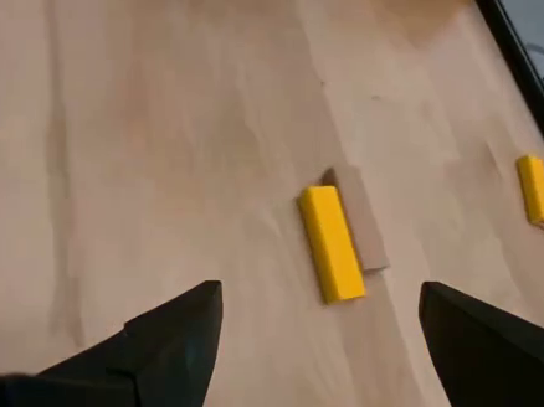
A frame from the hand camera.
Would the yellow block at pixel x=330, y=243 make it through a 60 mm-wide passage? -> Yes
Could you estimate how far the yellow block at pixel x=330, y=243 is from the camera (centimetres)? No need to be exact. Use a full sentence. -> Relative to the camera, the yellow block at pixel x=330, y=243 sits at a depth of 25 cm.
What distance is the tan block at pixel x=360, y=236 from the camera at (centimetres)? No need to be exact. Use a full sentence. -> From the lens, the tan block at pixel x=360, y=236 is about 27 cm away.
